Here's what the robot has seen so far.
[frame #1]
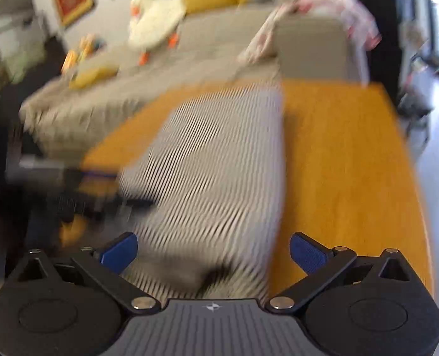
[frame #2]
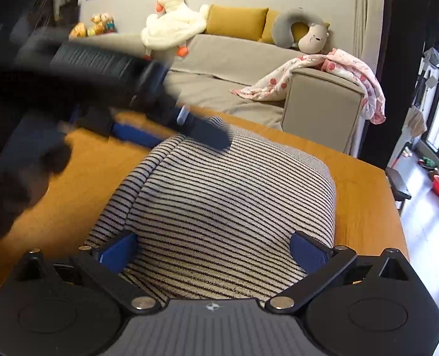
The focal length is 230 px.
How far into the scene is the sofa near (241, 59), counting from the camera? about 1.279 m
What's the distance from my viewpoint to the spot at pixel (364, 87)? about 0.673 m
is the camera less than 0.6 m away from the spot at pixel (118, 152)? yes
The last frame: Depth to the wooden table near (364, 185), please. about 0.336 m
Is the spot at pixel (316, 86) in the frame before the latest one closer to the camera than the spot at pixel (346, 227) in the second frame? no
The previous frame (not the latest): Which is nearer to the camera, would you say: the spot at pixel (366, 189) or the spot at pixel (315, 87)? the spot at pixel (366, 189)
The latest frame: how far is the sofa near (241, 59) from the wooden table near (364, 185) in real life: about 1.192 m
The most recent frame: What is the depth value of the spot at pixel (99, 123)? about 0.165 m
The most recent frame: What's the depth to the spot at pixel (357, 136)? about 1.015 m
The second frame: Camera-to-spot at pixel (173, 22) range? about 1.368 m
